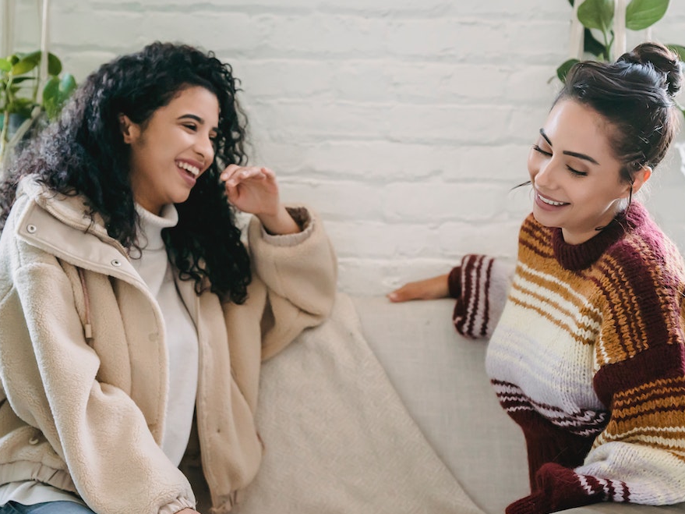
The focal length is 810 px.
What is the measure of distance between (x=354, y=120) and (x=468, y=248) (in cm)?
40

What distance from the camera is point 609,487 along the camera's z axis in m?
1.17

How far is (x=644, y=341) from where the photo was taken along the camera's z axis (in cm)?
118

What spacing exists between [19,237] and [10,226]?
0.22 feet

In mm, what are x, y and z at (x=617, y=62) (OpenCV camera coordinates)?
(445, -315, 1301)

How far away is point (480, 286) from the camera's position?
66.7 inches

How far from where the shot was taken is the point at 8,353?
1.32 meters

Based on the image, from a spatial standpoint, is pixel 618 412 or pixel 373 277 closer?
pixel 618 412

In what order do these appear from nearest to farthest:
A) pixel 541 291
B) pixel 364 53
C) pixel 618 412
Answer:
pixel 618 412
pixel 541 291
pixel 364 53

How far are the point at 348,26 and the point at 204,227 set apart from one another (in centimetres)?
58

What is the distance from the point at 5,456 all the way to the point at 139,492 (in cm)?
24

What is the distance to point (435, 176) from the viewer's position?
1868mm

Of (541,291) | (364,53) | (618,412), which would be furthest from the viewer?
(364,53)

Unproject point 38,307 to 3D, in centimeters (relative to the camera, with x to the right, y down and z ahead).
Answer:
(-49, 8, 131)

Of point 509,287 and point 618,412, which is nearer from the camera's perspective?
point 618,412

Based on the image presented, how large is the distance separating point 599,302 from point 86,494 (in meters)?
0.86

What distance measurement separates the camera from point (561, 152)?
4.21 ft

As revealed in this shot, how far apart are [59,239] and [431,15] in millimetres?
959

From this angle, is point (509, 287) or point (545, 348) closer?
point (545, 348)

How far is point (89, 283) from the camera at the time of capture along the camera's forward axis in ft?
4.64

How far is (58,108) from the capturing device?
1.69 meters

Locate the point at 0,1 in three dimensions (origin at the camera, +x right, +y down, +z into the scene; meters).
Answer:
(-0.76, -0.57, 1.82)

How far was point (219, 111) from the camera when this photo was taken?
1629mm
